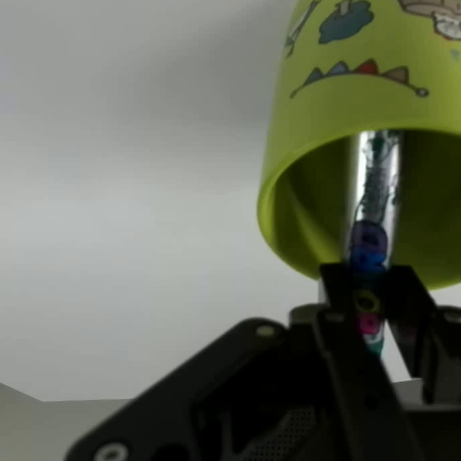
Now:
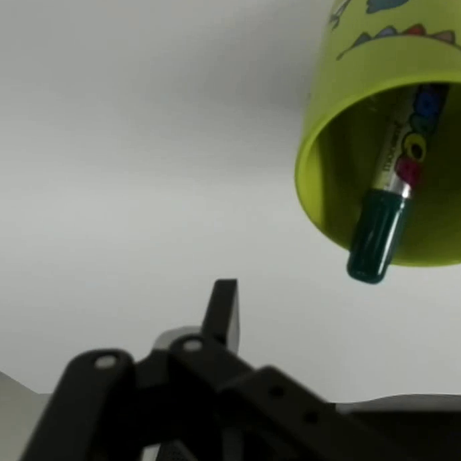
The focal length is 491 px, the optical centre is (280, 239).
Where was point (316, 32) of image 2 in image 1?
[275, 53]
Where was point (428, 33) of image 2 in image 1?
[380, 71]
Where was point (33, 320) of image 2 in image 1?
[26, 337]
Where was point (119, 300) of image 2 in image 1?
[109, 315]
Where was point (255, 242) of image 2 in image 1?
[238, 255]
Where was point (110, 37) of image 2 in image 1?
[62, 71]
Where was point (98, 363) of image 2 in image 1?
on the gripper
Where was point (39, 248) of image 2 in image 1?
[21, 272]
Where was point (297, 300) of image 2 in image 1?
[286, 305]
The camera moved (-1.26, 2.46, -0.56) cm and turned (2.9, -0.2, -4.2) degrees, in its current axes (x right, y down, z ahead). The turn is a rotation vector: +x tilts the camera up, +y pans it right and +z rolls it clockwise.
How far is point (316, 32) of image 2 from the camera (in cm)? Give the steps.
In image 1: (275, 53)
Lens distortion: small
Without the rotation = (275, 53) rotated by (-2.9, 0.2, 4.2) degrees = (289, 81)
Parallax in y = 81 - 32 = 49 px
Pixels from centre = 81 - 239 = -158 px
Depth = (focal length × move down - pixels from centre × move ahead) / parallax = (491 × 2.46 - (-158) × (-0.56)) / 49 = (1207.86 - 88.48) / 49 = 1119.38 / 49 = 22.8 cm
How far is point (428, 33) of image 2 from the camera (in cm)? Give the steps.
In image 1: (380, 71)
Lens distortion: small
Without the rotation = (380, 71) rotated by (-2.9, 0.2, 4.2) degrees = (391, 106)
Parallax in y = 106 - 33 = 73 px
Pixels from centre = 106 - 239 = -133 px
Depth = (focal length × move down - pixels from centre × move ahead) / parallax = (491 × 2.46 - (-133) × (-0.56)) / 73 = (1207.86 - 74.48) / 73 = 1133.38 / 73 = 15.5 cm
